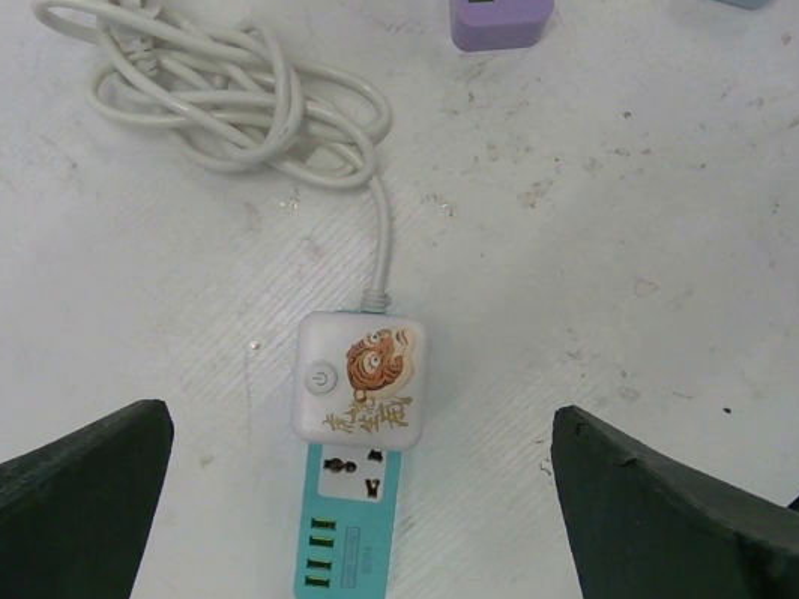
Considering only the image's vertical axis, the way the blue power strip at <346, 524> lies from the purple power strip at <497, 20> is down.
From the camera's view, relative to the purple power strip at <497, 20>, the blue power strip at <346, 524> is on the left.
